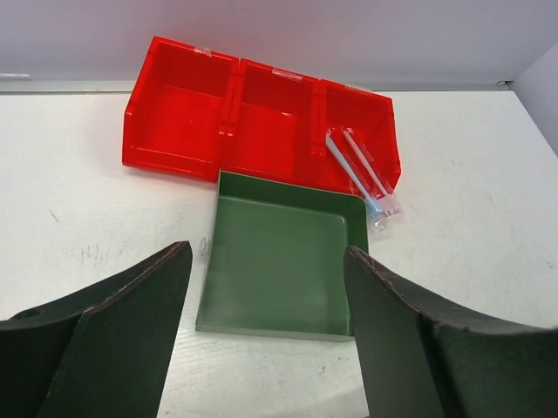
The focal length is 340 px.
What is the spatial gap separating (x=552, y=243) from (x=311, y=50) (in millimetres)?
533

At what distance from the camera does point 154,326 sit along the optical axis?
108mm

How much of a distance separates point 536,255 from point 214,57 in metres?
0.604

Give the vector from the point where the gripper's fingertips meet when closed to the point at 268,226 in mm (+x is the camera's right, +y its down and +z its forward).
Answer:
(-6, 2, 321)

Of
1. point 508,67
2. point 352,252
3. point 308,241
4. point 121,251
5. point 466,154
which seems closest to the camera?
point 352,252

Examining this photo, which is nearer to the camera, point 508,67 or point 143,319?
point 143,319

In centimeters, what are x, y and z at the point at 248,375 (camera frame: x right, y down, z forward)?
(-3.3, 18.4, 38.5)

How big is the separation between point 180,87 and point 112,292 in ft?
1.602

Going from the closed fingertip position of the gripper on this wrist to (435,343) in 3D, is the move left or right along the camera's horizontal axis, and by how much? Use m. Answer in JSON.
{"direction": "right", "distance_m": 0.033}

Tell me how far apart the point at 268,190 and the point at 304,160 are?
6.5 cm

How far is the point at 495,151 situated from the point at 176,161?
59.9 cm

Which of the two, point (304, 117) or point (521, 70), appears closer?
point (304, 117)

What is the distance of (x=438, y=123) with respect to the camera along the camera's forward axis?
2.142 ft

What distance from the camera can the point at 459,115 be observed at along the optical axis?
2.228 ft

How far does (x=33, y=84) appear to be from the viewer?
0.478m

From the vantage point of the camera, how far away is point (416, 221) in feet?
1.766

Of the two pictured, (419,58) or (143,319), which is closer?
(143,319)

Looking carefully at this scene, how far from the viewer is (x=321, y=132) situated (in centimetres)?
46.1

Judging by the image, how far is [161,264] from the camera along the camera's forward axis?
115 millimetres

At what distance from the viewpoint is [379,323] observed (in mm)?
94

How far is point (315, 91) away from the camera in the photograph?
1.607ft

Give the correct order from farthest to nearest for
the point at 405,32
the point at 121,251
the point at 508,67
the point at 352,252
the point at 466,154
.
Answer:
the point at 508,67, the point at 466,154, the point at 405,32, the point at 121,251, the point at 352,252

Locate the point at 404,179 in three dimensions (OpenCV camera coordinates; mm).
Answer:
(211, -55, 569)

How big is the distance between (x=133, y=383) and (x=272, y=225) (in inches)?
15.04

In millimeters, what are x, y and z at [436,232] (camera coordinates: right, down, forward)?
(251, 30, 538)

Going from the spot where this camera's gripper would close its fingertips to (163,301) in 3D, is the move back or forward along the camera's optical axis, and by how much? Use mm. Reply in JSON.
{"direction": "back", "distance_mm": 33}

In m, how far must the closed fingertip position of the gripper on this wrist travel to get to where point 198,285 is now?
0.289
